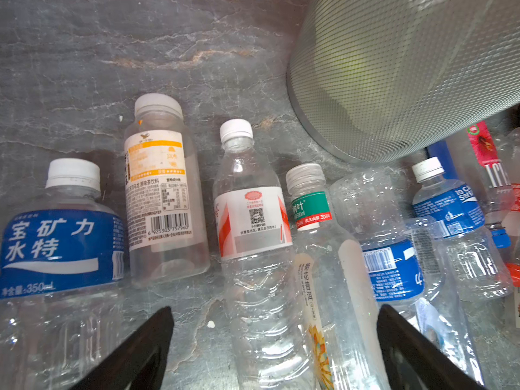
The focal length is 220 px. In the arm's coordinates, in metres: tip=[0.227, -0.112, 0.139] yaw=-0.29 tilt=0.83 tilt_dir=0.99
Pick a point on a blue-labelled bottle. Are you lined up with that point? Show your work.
Blue-labelled bottle: at (445, 199)
Going straight down, the gripper lands at: (244, 297)
Gap right in the image ≈ 0.237 m
Gap up in the image ≈ 0.094 m
Image right, in the arm's axes = (cos(yaw), sin(yaw)) = (cos(-0.29), sin(-0.29)) = (0.958, -0.286)
Image up, in the arm's axes = (-sin(yaw), cos(yaw)) = (0.286, 0.958)
Move = gap right × image right + gap up × image up = 0.237 × (0.958, -0.286) + 0.094 × (0.286, 0.958) = (0.254, 0.022) m
New position = tip + move = (0.227, -0.112) + (0.254, 0.022) = (0.481, -0.090) m
Length of the move = √(0.254² + 0.022²) = 0.255 m
Lined up (within 0.02 m)? 0.255 ≥ 0.02, so no
